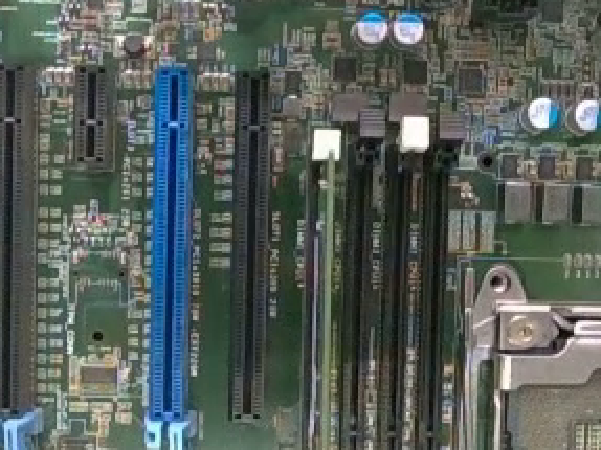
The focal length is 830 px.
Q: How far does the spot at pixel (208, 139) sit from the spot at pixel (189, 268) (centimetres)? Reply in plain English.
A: As the crow flies, the spot at pixel (189, 268) to the spot at pixel (208, 139) is 3.5 centimetres.
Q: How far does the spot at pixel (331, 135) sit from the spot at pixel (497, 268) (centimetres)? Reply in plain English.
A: As the crow flies, the spot at pixel (497, 268) to the spot at pixel (331, 135) is 6.0 centimetres.
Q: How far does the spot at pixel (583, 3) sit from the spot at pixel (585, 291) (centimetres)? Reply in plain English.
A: As the crow flies, the spot at pixel (585, 291) to the spot at pixel (583, 3) is 7.8 centimetres.
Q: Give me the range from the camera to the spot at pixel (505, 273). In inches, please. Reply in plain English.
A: From the viewpoint of this photo, the spot at pixel (505, 273) is 8.7 inches away.
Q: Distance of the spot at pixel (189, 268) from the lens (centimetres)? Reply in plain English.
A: The camera sees the spot at pixel (189, 268) at a depth of 21.5 centimetres.
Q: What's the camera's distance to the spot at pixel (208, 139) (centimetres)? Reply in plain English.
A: The range from the camera to the spot at pixel (208, 139) is 21.9 centimetres.
